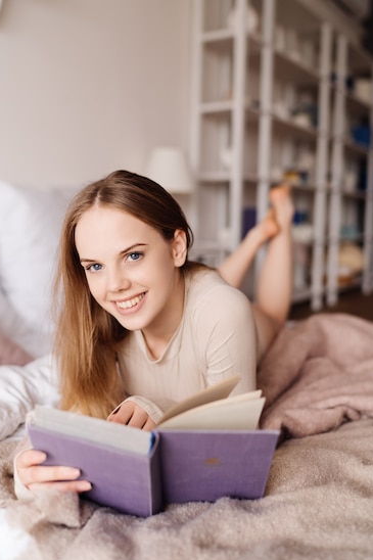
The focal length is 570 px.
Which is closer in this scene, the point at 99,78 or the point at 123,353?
the point at 123,353

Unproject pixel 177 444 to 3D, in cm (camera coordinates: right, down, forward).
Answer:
(-1, 20, 69)

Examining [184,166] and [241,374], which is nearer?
[241,374]

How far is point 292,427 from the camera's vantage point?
1.12 m

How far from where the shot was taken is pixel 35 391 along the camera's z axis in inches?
46.9

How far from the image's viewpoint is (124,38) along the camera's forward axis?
2600 mm

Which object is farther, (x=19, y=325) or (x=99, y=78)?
(x=99, y=78)

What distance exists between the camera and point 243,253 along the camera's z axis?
1896mm

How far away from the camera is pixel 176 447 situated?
0.70m

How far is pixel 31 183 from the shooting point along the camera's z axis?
85.2 inches

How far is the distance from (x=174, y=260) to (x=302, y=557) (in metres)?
0.54

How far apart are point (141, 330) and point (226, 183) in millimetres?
2513

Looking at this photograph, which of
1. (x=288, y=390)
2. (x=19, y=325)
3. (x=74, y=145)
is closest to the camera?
(x=288, y=390)

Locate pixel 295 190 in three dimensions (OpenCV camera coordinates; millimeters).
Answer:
(838, -686, 4350)

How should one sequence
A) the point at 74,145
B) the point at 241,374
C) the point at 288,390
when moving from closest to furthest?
1. the point at 241,374
2. the point at 288,390
3. the point at 74,145

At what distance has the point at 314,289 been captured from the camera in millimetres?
4090

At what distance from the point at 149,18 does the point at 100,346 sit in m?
2.18

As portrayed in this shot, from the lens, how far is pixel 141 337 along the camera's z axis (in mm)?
1110

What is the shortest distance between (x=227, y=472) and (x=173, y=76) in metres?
2.59

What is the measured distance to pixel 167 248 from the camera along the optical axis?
99 centimetres

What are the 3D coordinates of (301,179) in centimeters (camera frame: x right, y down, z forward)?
(80, -70, 395)

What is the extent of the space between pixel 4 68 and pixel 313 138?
2.82 m

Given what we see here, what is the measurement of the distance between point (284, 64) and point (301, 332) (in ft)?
8.21
